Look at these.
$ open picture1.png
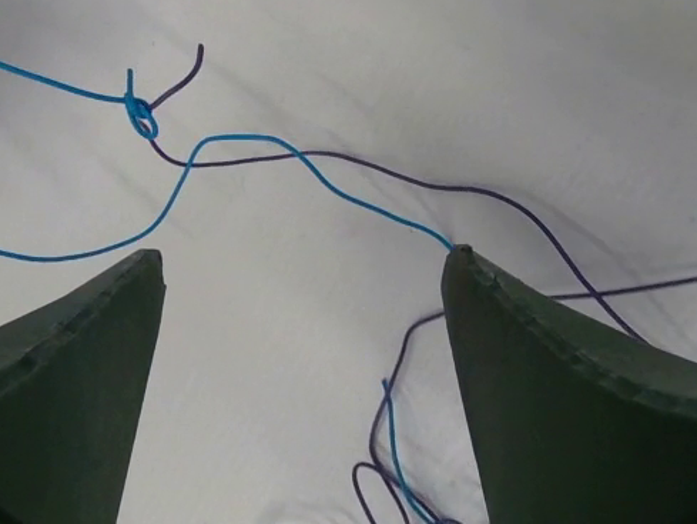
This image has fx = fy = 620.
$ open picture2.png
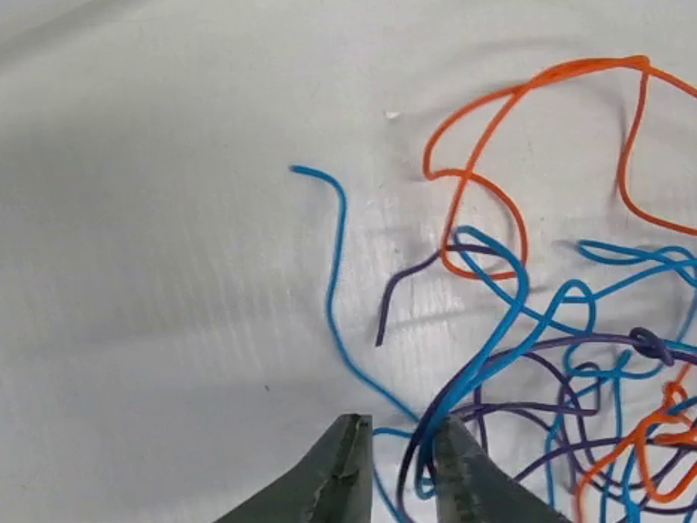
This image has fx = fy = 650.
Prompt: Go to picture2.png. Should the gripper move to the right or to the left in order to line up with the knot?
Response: right

